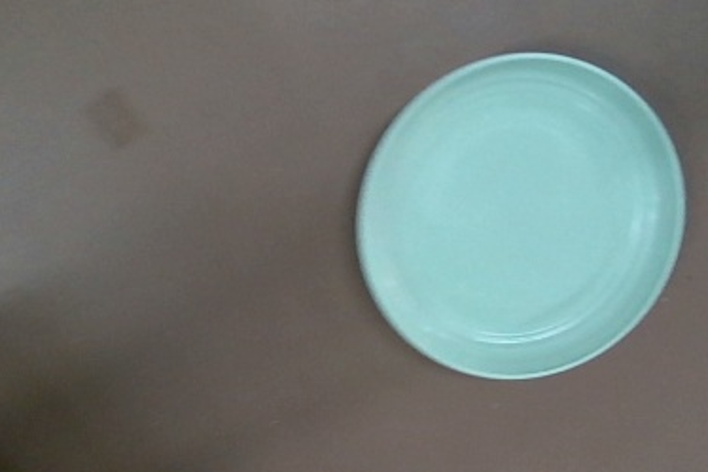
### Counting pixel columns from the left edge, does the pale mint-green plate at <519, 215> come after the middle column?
Yes.

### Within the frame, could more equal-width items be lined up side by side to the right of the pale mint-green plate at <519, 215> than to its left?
No.

